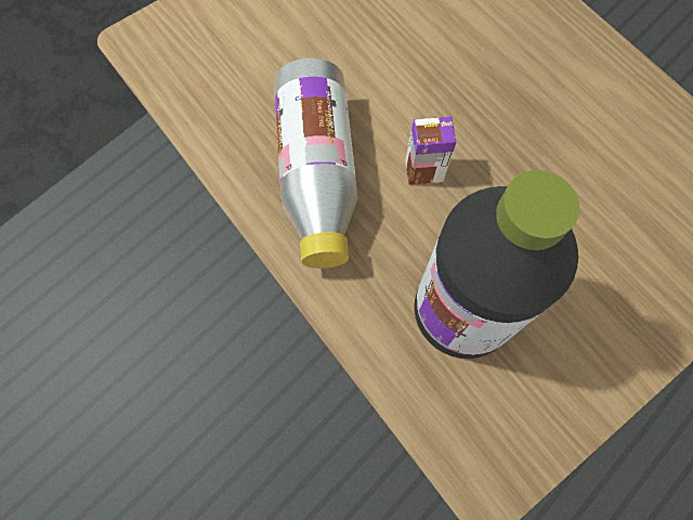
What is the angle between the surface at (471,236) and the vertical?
32°.
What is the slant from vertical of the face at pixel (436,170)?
0°.
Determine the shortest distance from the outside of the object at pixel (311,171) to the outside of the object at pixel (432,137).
4 cm.
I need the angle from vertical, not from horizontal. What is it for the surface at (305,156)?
75°.
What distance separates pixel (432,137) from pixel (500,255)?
14 cm.
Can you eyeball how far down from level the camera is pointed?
70°.
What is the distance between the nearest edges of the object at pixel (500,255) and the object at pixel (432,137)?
6 cm.
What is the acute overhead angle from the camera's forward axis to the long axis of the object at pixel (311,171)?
6°.
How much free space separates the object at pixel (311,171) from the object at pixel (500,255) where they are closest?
5 cm.
